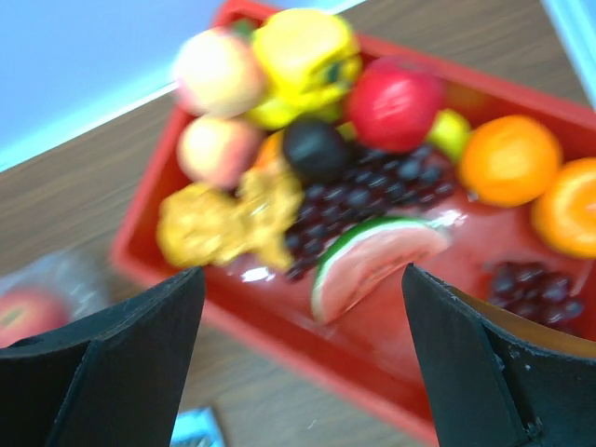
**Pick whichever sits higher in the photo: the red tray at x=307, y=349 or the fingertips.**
The fingertips

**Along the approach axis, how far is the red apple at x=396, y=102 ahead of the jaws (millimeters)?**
171

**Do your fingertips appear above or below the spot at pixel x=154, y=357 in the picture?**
Above

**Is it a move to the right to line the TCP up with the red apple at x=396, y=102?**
Yep

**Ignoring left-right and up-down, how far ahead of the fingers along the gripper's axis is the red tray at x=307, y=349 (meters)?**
0.049

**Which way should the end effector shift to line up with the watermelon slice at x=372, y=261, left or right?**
right

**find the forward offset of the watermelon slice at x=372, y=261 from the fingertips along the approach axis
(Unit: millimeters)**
120

